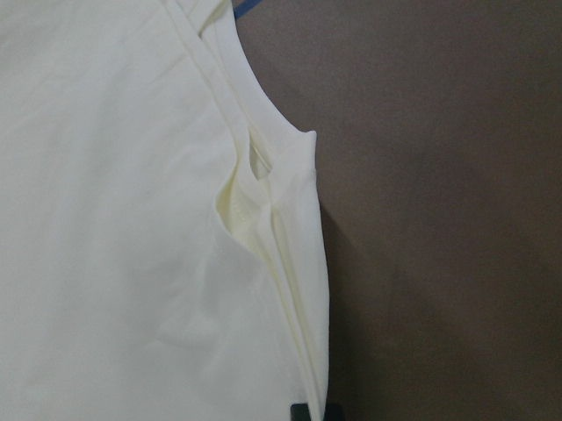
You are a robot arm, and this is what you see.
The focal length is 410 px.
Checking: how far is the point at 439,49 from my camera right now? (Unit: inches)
Maybe 10.7 in.
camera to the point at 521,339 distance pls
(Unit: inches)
It's roughly 8.6 in from the lens.
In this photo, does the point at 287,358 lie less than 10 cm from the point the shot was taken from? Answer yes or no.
no
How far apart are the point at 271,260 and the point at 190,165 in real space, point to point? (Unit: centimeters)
Around 10.6 cm.
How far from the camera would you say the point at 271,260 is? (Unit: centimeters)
23.7 cm.
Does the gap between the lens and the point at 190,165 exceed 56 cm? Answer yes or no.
no
